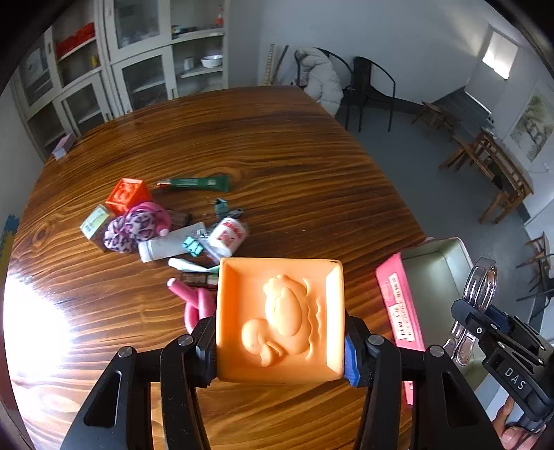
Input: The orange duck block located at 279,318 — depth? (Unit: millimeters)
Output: Estimated at 82 millimeters.
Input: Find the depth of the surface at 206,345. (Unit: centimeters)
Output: Its depth is about 7.3 centimeters.
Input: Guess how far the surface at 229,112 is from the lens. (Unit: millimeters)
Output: That's 466 millimeters.
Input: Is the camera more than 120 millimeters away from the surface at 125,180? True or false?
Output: true
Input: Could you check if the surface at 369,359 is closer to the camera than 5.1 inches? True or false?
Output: true
